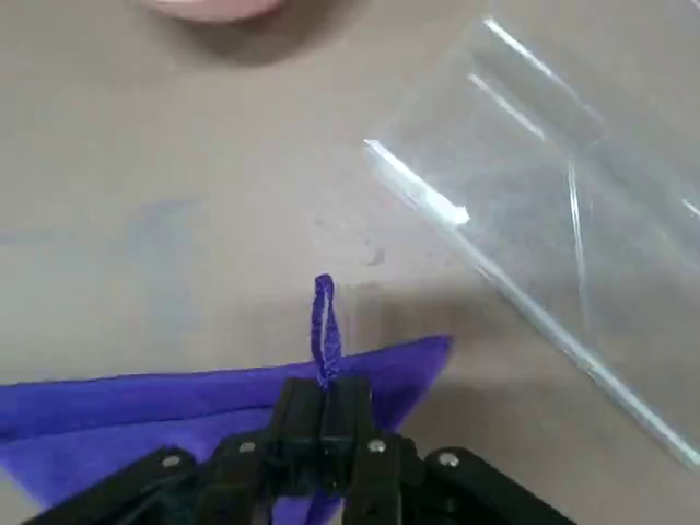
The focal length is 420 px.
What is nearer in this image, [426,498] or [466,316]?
[426,498]

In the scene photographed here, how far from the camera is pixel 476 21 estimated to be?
0.213m

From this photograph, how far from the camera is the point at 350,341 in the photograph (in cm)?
22.3

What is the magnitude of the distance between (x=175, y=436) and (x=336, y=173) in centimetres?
16.9

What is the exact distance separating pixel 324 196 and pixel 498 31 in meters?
0.121

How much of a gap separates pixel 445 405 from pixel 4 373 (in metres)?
0.259

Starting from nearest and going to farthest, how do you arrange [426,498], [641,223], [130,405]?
[426,498]
[641,223]
[130,405]

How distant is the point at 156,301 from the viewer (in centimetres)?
23.8

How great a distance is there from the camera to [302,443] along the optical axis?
107mm

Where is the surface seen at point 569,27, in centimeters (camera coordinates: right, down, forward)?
(10.6, -11.8, 20.6)

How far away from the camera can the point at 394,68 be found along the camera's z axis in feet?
0.718

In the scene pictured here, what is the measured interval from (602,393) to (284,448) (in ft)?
0.566

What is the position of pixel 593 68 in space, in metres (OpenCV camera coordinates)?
(0.118, -0.097, 0.205)

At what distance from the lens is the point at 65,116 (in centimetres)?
24.5

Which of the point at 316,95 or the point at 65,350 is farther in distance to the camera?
the point at 65,350

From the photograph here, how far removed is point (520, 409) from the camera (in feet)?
0.696

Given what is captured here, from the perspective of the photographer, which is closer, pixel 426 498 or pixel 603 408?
pixel 426 498

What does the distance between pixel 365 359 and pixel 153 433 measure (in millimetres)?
127

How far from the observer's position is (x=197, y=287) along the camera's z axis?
0.771ft

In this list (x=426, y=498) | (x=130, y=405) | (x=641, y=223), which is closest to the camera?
(x=426, y=498)

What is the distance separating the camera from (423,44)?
217 millimetres

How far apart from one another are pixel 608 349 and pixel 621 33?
0.154 meters

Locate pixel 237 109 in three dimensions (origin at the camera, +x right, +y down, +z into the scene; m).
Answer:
(-0.063, -0.086, 0.231)
